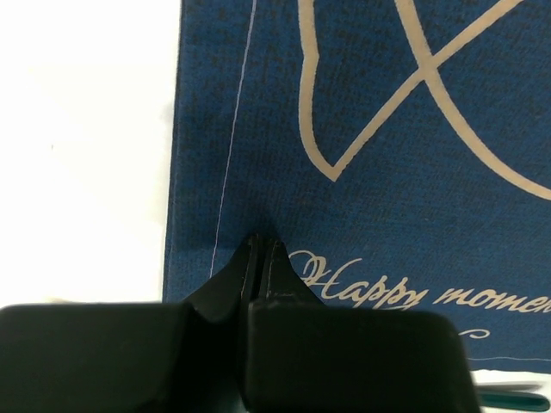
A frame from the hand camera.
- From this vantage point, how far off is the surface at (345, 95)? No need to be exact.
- 4 in from the camera.
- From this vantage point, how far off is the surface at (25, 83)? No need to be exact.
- 4 in from the camera.
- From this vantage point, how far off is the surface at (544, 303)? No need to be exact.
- 8 in from the camera.
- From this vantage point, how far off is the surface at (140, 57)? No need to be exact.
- 4 in from the camera.
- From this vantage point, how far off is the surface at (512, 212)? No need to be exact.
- 6 in from the camera.
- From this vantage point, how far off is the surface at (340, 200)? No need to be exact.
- 5 in from the camera.
